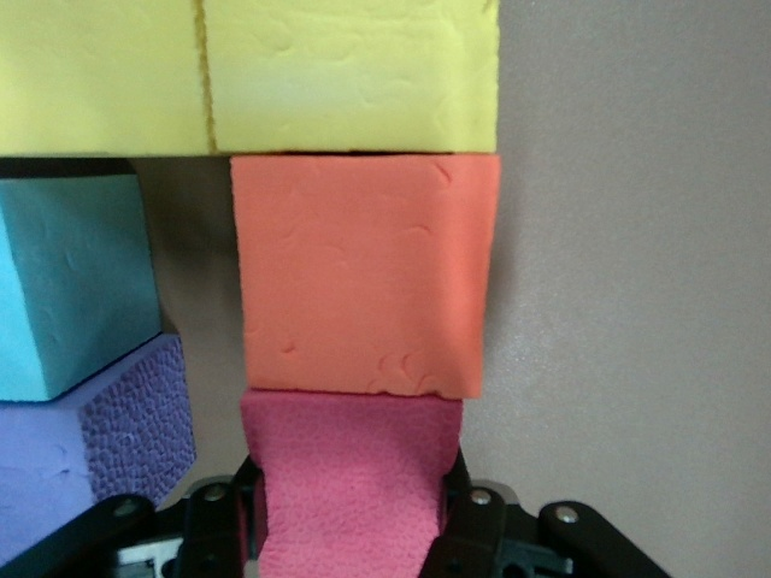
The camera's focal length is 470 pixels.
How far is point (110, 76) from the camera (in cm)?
10.1
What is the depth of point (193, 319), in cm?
17.9
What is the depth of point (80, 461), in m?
0.13
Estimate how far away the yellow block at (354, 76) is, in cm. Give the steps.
Actual size ≈ 6.1 cm
Opposite edges: (211, 76), (496, 76)
Size in the image = 496 - 211 = 285 px
Distance = focal length * actual size / size in the image = 470 * 6.1 / 285 = 10.1 cm
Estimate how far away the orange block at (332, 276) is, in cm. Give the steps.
Actual size ≈ 6.0 cm
Opposite edges: (241, 276), (487, 276)
Size in the image = 487 - 241 = 246 px
Distance = focal length * actual size / size in the image = 470 * 6.0 / 246 = 11.5 cm
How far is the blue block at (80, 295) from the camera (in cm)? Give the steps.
Actual size ≈ 6.0 cm
Opposite edges: (80, 177), (80, 381)
Size in the image = 381 - 177 = 204 px
Distance = focal length * actual size / size in the image = 470 * 6.0 / 204 = 13.8 cm
